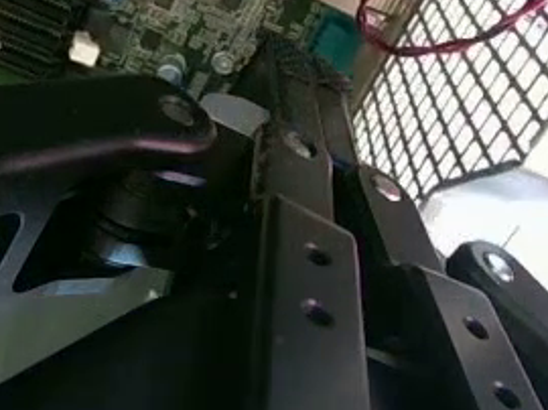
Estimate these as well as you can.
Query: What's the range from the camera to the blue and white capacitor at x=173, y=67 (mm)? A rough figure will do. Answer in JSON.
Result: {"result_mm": 256}
